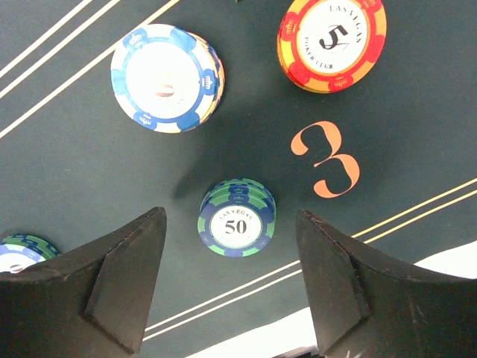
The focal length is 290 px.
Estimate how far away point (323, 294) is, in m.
0.106
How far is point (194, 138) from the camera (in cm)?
14.6
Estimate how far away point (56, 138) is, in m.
0.145
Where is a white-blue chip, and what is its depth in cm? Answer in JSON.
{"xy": [165, 78], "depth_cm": 11.1}
